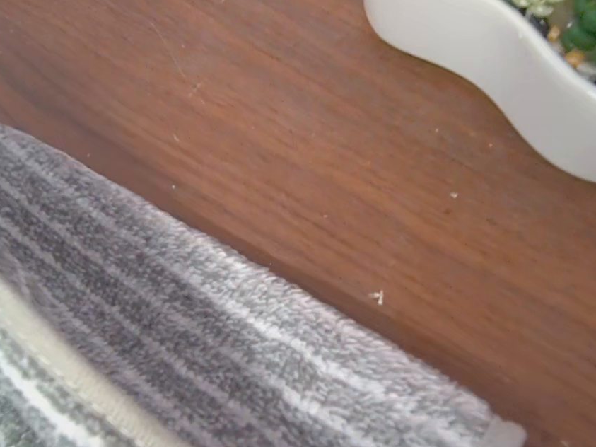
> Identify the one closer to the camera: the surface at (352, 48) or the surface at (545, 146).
The surface at (545, 146).
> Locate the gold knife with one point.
Not in frame.
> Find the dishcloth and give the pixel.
(157, 329)
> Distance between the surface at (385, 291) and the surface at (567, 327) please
About 5.8 centimeters.
